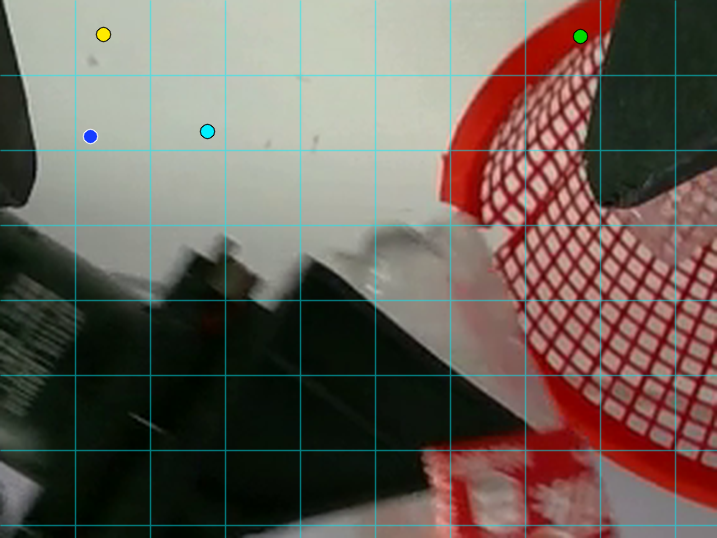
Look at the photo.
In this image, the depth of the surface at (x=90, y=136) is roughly 84.2 cm.
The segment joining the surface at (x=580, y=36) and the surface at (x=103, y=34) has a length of 51.4 cm.
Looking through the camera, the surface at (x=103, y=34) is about 74.7 cm away.
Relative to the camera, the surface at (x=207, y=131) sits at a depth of 76.5 cm.
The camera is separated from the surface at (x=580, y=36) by 31.7 cm.
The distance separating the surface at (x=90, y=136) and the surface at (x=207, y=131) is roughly 13.7 cm.
